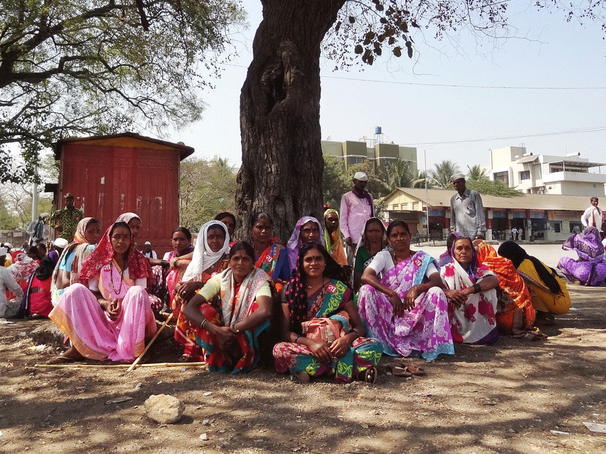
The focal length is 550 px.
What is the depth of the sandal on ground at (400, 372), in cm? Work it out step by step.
Edge pixels: (389, 371), (411, 371)
Physical span: about 16.5 cm
Span in pixels = 411 - 389 = 22 px
Depth = focal length * physical span / span in pixels = 550 * 16.5 / 22 = 412.5 cm
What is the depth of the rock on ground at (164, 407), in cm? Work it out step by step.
Edge pixels: (144, 407), (184, 407)
Physical span: about 23.6 cm
Span in pixels = 184 - 144 = 40 px
Depth = focal length * physical span / span in pixels = 550 * 23.6 / 40 = 324.5 cm
